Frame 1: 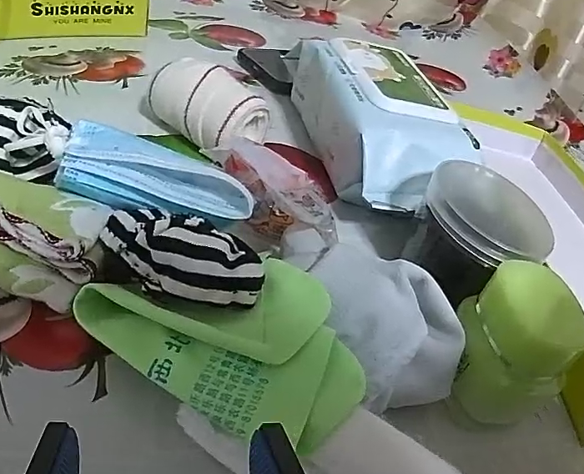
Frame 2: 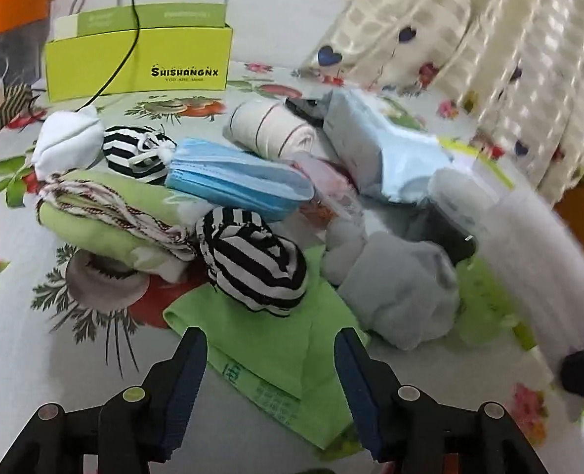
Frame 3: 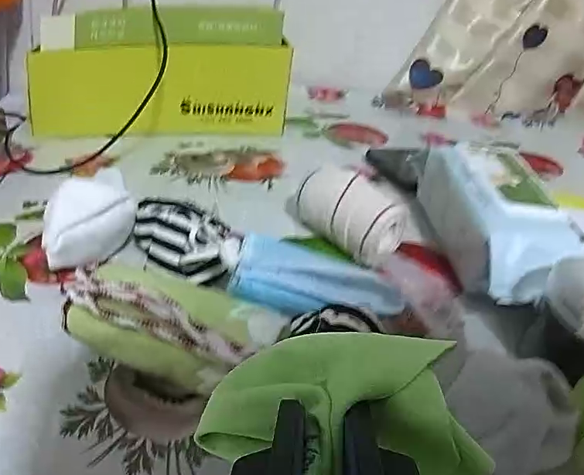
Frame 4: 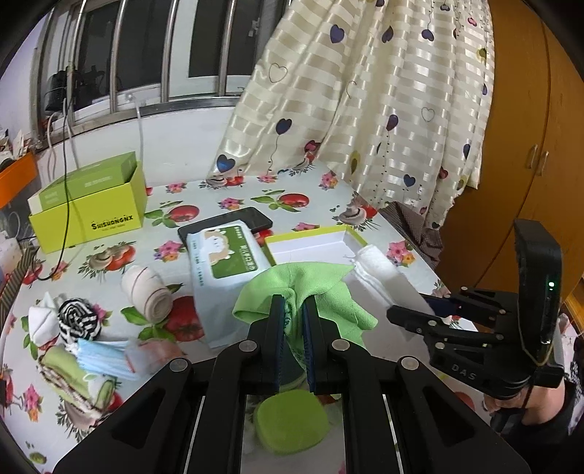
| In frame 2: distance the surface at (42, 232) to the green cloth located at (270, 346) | 17.1 centimeters. |
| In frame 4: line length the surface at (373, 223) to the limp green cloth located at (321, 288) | 33.8 centimeters. |
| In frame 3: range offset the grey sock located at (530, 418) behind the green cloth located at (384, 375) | 6.1 centimeters. |
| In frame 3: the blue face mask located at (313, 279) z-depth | 23.0 centimeters. |
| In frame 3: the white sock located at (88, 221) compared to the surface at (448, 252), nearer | The white sock located at (88, 221). |
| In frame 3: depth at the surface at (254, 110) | 47.8 centimeters. |
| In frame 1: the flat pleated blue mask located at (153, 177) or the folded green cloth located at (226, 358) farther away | The flat pleated blue mask. |
